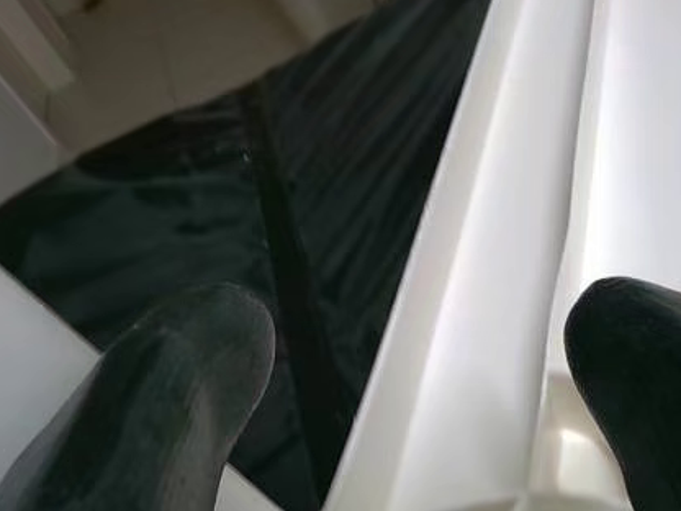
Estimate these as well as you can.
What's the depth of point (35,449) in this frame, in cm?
6.3cm
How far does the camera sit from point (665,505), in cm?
7.3cm
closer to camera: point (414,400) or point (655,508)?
point (655,508)
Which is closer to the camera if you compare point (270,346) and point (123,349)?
point (123,349)
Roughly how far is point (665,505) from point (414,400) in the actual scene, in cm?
11.9cm
